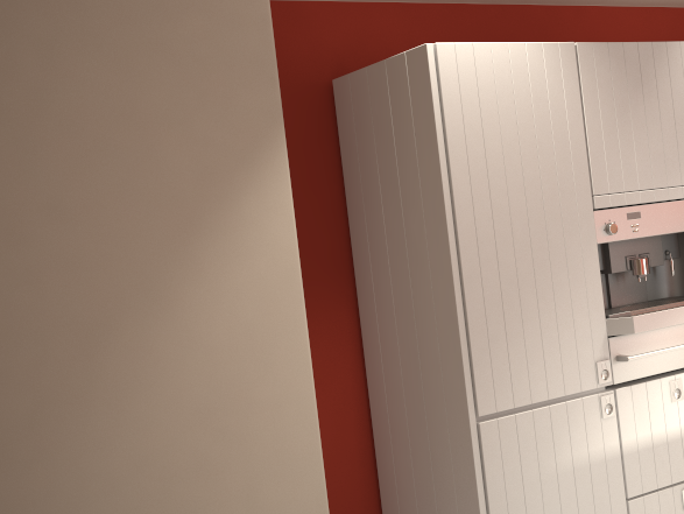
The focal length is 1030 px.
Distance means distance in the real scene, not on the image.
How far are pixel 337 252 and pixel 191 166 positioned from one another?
90 cm

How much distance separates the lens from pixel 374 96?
381 cm

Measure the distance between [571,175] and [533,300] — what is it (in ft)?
1.61

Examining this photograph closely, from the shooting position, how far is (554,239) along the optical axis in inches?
145

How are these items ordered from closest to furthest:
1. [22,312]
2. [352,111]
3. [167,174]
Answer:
1. [22,312]
2. [167,174]
3. [352,111]

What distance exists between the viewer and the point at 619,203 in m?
3.83

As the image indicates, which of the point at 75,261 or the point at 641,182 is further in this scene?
the point at 641,182

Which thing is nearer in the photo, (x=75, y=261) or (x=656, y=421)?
(x=75, y=261)

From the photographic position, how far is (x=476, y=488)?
138 inches

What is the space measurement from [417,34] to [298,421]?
1739mm

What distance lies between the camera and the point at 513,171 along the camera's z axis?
3602mm

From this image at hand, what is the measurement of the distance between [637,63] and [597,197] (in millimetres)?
572

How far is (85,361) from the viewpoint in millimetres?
3215

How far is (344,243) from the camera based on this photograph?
4.12 metres

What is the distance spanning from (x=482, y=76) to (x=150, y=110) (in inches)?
44.4

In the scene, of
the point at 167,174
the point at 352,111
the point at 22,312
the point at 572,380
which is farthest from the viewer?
the point at 352,111

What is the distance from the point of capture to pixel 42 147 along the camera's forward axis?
3174 millimetres

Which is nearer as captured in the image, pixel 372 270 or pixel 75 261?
pixel 75 261

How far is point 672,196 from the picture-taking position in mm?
3955

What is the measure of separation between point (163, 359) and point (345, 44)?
1.54 metres

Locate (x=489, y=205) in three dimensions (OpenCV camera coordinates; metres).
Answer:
(0.51, -0.18, 3.55)

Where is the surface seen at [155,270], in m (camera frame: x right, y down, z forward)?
(-0.59, 0.04, 3.32)

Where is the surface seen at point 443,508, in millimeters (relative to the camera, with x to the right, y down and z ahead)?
(365, 903, 3710)
